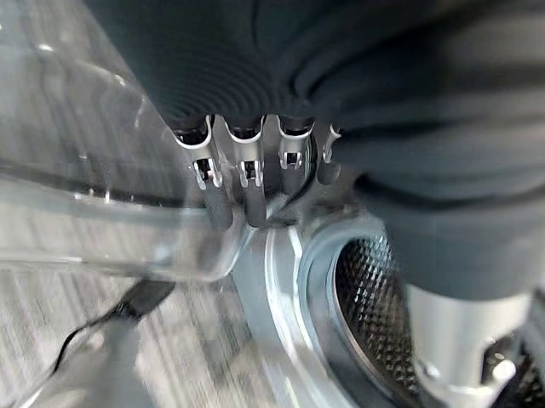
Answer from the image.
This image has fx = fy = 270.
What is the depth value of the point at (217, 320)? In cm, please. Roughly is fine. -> About 66 centimeters
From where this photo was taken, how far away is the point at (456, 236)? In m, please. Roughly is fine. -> About 0.06 meters
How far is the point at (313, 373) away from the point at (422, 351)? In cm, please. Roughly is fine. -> About 49 centimeters
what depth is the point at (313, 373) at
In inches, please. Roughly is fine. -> About 20 inches
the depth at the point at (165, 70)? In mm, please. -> About 72 millimeters
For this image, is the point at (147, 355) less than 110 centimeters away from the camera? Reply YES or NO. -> YES
